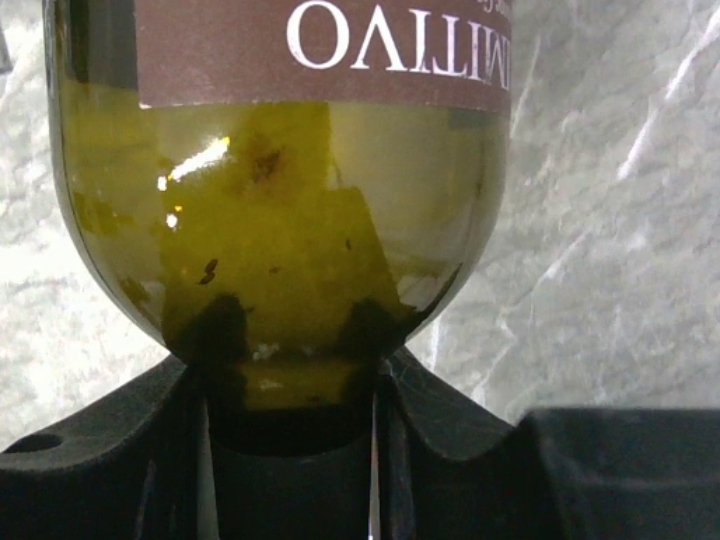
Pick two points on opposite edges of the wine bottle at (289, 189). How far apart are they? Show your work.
True size ≈ 7.5 cm
Opposite edges: (59, 189), (502, 189)
Size in the image = 502 − 59 = 443 px
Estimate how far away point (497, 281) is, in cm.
23.1
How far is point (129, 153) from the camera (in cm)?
8.7
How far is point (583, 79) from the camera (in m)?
0.20
